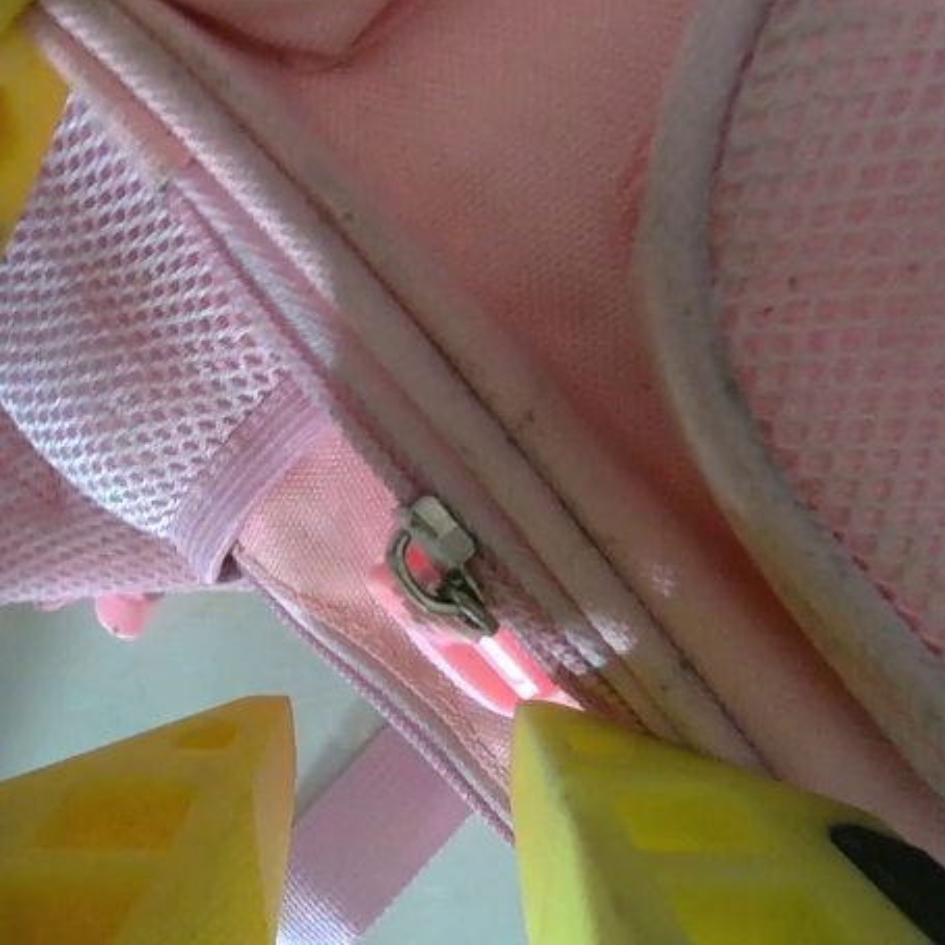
- By how much should the gripper move forward to bring its tips level with the metal zip slider near (428, 528) (centimetres)?
- approximately 0.5cm
- how much to move the arm left or right and up or down so it lines up with the metal zip slider near (428, 528)
Use centimetres.
- right 0.2cm, up 2.5cm
- Q: fingertip offset to the pink strap near (387, 815) in gripper frame (centimetres)?
- left 0.4cm, down 8.1cm, forward 5.5cm
